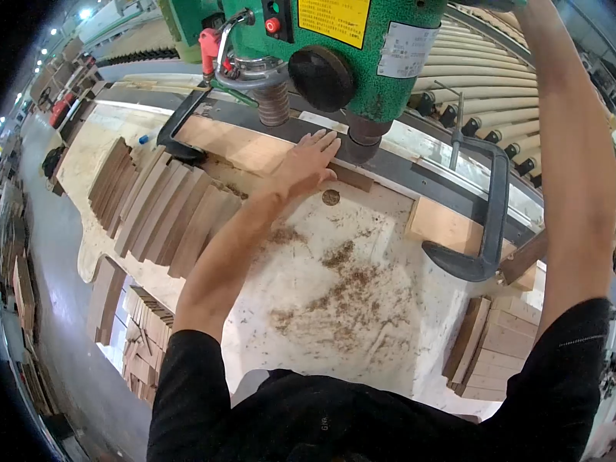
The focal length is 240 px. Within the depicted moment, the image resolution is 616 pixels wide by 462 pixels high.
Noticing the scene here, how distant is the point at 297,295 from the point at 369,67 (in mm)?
372

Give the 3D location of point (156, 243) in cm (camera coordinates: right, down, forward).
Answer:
(-25.5, 1.8, 33.6)

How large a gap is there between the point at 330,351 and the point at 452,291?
0.890 ft

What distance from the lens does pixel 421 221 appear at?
40.1 cm

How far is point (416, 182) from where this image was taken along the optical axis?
1.406 ft

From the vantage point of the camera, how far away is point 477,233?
1.282 ft

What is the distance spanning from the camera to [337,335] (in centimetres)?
39.8

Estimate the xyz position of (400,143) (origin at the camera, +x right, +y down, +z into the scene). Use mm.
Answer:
(216, -211, 507)

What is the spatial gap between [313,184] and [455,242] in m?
0.29

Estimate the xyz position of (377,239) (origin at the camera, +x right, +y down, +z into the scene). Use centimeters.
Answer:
(13.3, 1.5, 43.8)

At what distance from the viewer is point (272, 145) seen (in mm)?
465

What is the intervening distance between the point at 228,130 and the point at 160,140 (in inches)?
7.46

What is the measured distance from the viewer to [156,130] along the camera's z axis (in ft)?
1.78

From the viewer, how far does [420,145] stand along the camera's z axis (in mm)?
509

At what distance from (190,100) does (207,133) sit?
0.14 metres

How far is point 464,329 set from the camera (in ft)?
1.21

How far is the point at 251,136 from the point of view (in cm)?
47.7

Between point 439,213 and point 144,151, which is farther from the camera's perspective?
point 144,151

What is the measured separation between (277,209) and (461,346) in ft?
1.39
